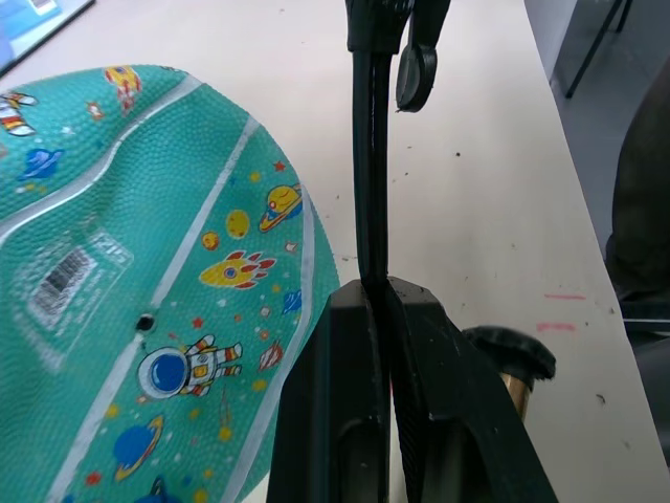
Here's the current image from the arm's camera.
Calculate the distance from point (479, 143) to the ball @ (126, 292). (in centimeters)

Roughly 27.5 cm.

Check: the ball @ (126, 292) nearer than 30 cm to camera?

Yes.

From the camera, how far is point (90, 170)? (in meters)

Roughly 0.138 m.

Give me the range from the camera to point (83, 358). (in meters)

Roughly 0.148 m.

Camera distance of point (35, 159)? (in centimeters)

Roughly 12.1 cm.

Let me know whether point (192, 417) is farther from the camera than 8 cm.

Yes.

